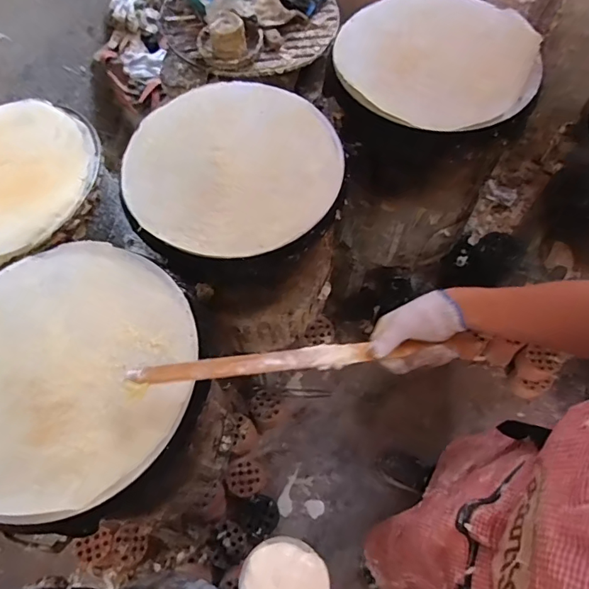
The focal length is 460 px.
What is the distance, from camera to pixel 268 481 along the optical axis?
1.32 metres

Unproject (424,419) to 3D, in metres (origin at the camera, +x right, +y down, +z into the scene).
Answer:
(0.399, 0.384, 1.420)

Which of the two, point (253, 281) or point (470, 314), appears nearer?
point (470, 314)

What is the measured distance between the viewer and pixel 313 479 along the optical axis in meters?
1.33

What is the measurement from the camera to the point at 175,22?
1045 mm

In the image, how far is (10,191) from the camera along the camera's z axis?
0.85 meters

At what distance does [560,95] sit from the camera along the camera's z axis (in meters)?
1.47

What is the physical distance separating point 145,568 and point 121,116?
4.640 feet

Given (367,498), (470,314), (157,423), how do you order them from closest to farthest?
1. (470,314)
2. (157,423)
3. (367,498)

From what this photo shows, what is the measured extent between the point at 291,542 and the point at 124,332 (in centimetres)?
35.6

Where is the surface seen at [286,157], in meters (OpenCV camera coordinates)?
(-0.013, -0.236, 0.792)

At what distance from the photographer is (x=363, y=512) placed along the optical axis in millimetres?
1294

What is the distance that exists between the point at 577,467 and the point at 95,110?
1.75 m

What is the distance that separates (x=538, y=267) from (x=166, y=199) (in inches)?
32.28

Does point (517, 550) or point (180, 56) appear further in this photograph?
point (180, 56)

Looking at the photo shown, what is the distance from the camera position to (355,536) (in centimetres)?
127.0

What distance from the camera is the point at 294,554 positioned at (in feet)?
1.73

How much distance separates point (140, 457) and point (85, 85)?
141.1cm

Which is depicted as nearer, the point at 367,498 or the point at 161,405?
the point at 161,405

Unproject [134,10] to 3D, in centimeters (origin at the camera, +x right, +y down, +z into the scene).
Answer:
(-51.8, -91.9, 149.5)

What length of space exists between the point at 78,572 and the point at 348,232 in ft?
3.97

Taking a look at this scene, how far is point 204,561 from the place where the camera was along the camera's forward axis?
117.0cm

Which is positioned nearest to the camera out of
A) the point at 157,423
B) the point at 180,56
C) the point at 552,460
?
the point at 552,460
